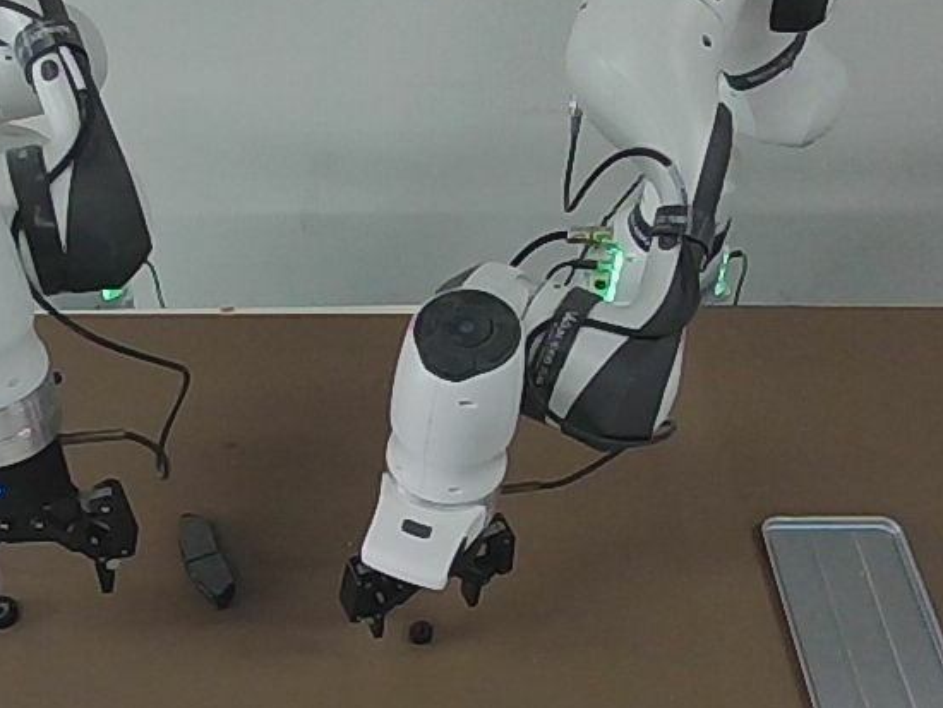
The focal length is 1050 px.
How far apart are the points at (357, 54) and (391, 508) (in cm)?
115.8
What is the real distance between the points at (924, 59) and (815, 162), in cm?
22.1
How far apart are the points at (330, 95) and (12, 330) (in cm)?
122.2
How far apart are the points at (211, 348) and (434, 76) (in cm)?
76.2
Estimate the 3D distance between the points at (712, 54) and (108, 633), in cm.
69.9
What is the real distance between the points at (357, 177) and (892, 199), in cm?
98.5
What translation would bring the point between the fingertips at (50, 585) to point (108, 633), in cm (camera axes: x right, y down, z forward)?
1.0, 5.5, 15.0
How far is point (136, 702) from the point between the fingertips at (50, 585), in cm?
16.0
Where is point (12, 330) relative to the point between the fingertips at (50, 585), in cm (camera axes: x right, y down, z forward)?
3.9, -16.9, -20.5
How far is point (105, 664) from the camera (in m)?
0.97
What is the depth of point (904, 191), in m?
1.92
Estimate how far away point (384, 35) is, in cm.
162.7
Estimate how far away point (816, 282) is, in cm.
209.6
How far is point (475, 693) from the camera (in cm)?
96.0
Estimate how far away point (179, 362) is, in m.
1.19
